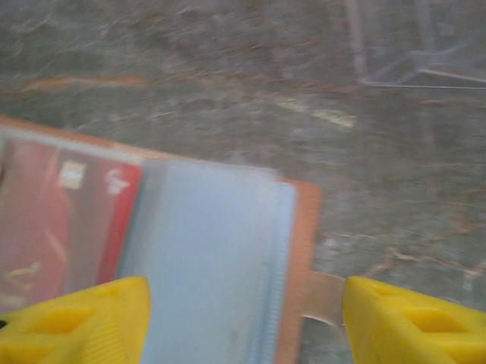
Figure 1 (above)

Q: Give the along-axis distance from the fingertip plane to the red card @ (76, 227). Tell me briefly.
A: 3.1 centimetres along the approach axis.
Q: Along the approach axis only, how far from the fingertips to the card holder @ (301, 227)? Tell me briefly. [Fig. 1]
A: Approx. 5.1 centimetres.
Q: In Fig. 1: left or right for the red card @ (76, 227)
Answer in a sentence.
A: I'd say left.
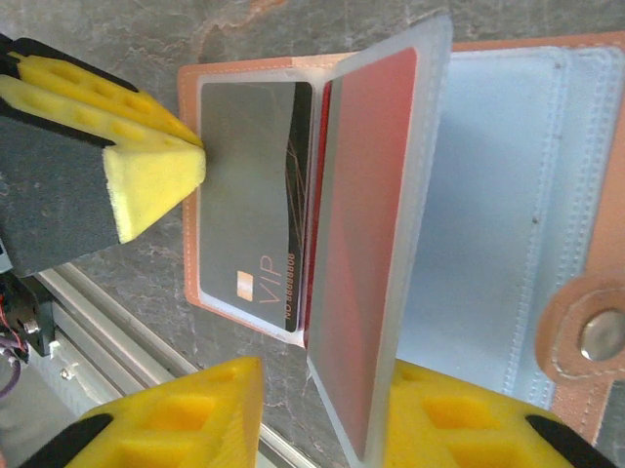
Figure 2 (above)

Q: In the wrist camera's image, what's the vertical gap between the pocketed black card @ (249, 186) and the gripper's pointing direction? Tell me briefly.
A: Approximately 2.5 centimetres up.
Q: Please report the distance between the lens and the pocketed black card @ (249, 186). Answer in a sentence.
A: It's about 14.2 centimetres away.
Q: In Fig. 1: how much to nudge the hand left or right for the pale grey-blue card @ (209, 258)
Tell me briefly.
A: Probably 1.6 centimetres to the left.
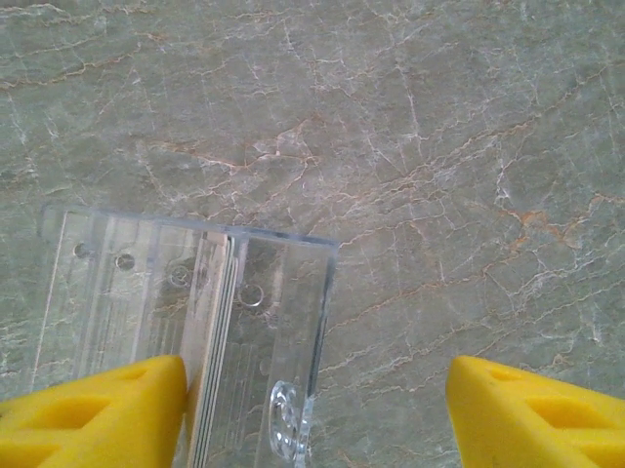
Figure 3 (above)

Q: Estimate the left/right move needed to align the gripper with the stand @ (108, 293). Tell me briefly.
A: Roughly 9.3 centimetres to the left.
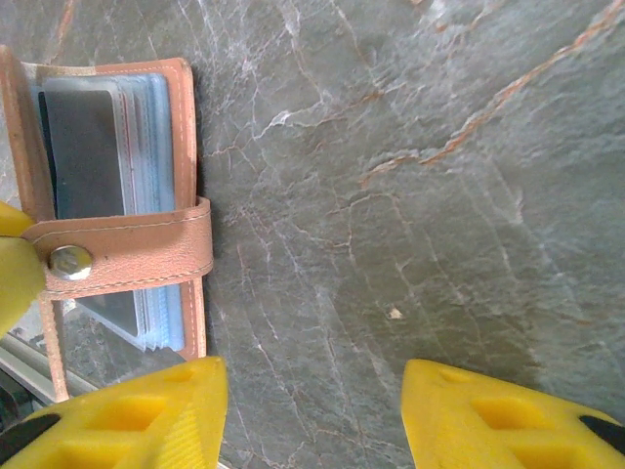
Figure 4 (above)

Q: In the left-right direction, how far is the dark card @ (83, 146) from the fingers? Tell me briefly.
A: Maybe 7.4 centimetres to the left.
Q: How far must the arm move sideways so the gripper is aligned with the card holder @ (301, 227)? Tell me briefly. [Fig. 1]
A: Close to 2.7 centimetres to the right.
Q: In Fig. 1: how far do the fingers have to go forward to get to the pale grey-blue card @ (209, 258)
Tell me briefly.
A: Looks like 3.2 centimetres.
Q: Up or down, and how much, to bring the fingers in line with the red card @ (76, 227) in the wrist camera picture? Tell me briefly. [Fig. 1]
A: Around 0.2 centimetres up, I think.
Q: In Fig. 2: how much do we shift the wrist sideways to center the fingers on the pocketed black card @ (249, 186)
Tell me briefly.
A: Approximately 2.5 centimetres to the left.
